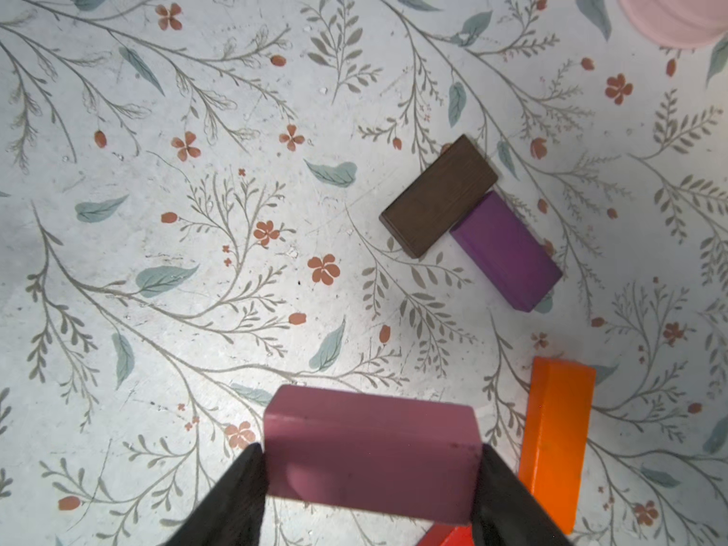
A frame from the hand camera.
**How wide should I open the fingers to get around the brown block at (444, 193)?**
2.9 cm

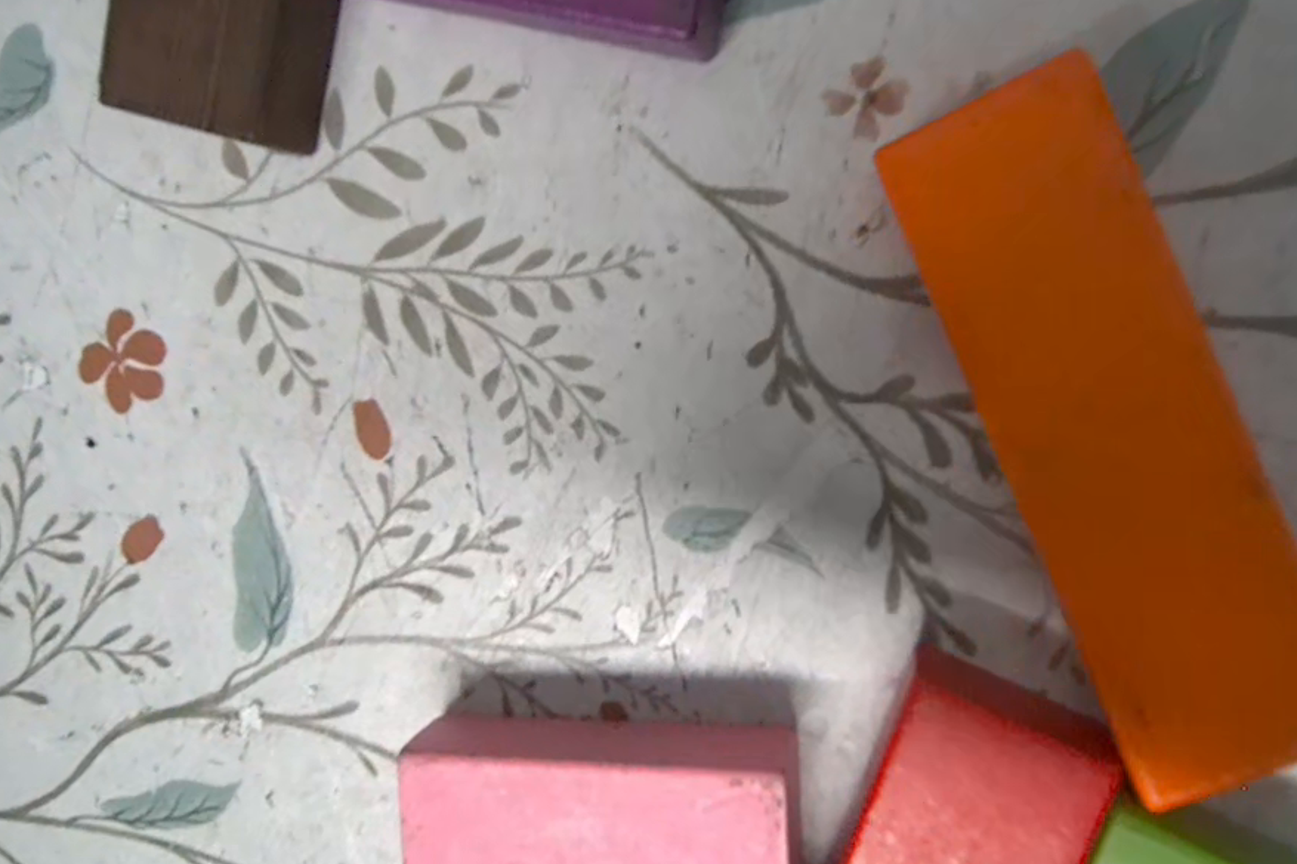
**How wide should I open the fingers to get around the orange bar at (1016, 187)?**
2.9 cm

